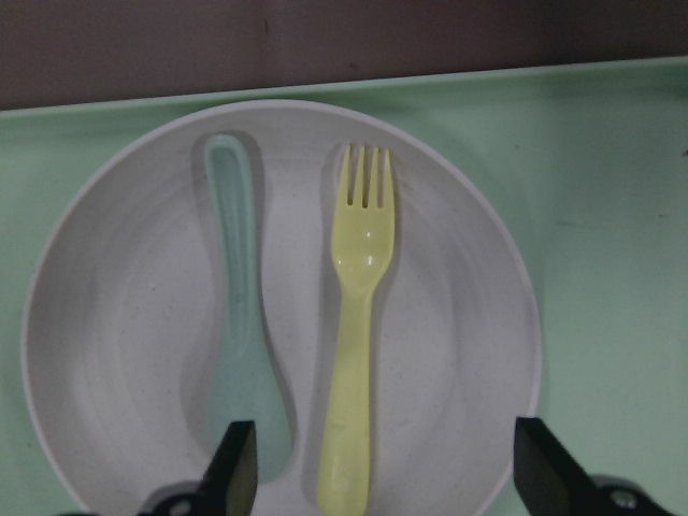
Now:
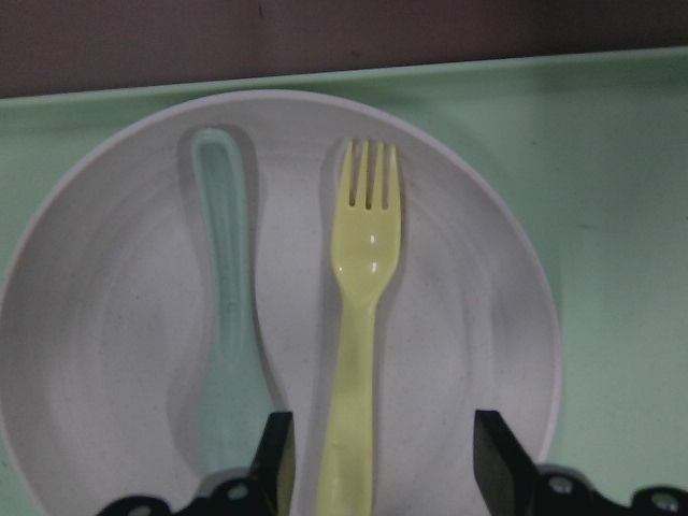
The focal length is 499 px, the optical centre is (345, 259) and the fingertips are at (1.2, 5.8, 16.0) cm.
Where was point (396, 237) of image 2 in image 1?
[390, 233]
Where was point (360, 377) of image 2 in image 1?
[357, 363]
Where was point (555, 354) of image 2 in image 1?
[535, 341]
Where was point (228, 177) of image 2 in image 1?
[237, 179]
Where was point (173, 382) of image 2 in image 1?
[186, 367]
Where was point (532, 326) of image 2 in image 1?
[515, 315]
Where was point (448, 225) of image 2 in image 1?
[438, 222]
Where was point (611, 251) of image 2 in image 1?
[590, 246]
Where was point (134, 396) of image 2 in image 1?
[150, 380]
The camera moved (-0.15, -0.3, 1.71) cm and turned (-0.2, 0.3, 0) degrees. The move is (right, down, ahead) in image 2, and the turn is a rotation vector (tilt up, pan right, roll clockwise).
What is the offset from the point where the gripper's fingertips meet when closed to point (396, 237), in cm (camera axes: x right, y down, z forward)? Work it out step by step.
Same point in image 1: (390, 233)
Lens distortion: small
Corrected for the turn = (390, 233) rotated by (0.2, -0.3, 0) degrees = (387, 231)
Shift in x = 387 - 396 = -9 px, too small to triangulate
Estimated depth ≈ 18.5 cm
Right of the camera = (x - centre x) * depth / focal length = (396 - 345) * 18.5 / 499 = 1.9 cm
Down from the camera = (y - centre y) * depth / focal length = (237 - 259) * 18.5 / 499 = -0.8 cm
From the fingertips = (right, down, depth) - fingertips = (1.9, -0.8, 18.5) - (1.2, 5.8, 16.0) = (0.7, -6.6, 2.5) cm
Would closing now pinch that exact spot? no
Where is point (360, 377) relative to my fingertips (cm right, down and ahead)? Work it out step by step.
Same point in image 1: (357, 363)
Lens distortion: small
Corrected for the turn = (357, 363) rotated by (0.2, -0.3, 0) degrees = (354, 361)
Shift in y = 361 - 377 = -16 px
Pixels from centre = 361 - 259 = 102 px
Depth = (focal length * move down - pixels from centre * move ahead) / shift = (499 * (-0.3) - 102 * 1.71) / (-16) = (-149.7 - 174.42) / (-16) = -324.12 / (-16) = 20.3 cm
Right of the camera = (x - centre x) * depth / focal length = (360 - 345) * 20.3 / 499 = 0.6 cm
Down from the camera = (y - centre y) * depth / focal length = (377 - 259) * 20.3 / 499 = 4.8 cm
From the fingertips = (right, down, depth) - fingertips = (0.6, 4.8, 20.3) - (1.2, 5.8, 16.0) = (-0.6, -1.0, 4.3) cm
Would closing now pinch that exact spot? no
